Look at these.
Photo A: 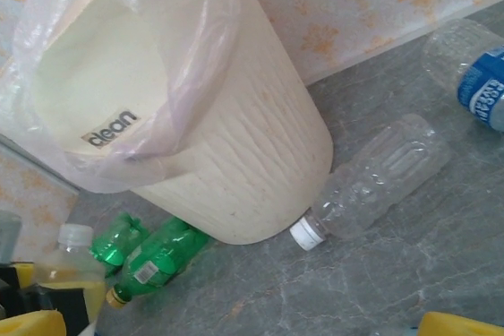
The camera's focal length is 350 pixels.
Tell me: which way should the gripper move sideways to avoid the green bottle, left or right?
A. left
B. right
B
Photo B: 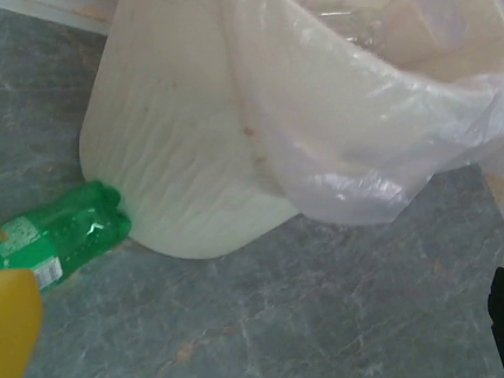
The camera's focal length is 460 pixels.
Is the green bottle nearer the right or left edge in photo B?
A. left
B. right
A
